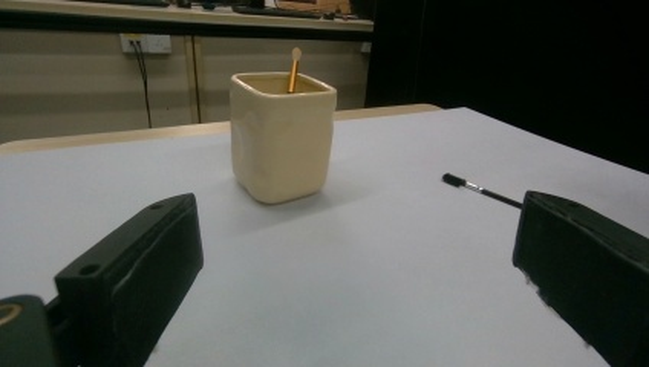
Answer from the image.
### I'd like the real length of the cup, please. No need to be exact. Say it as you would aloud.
fourteen centimetres

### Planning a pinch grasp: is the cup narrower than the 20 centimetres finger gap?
yep

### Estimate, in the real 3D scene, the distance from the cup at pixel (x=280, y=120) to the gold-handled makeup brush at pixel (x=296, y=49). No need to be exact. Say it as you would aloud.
eleven centimetres

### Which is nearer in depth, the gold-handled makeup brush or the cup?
the cup

